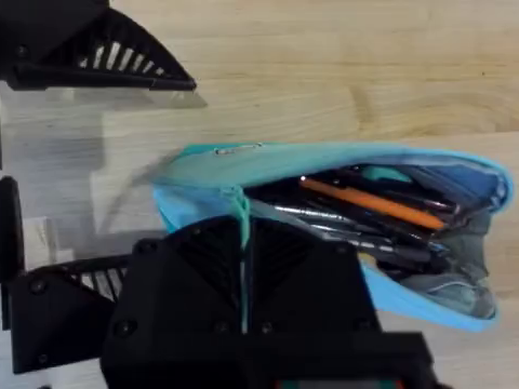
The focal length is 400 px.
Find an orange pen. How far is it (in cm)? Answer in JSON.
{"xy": [370, 202], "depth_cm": 26.7}
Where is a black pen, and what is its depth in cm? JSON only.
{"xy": [366, 233], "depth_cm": 27.6}
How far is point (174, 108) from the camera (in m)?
0.31
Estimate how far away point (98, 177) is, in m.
0.30
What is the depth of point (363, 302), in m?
0.12
